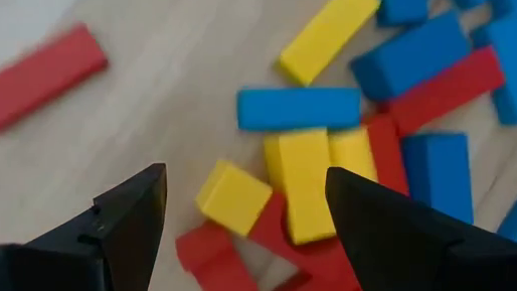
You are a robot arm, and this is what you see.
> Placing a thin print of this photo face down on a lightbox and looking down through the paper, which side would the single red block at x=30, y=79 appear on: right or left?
Right.
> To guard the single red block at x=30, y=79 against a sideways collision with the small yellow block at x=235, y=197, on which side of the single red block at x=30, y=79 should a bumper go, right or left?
Right.
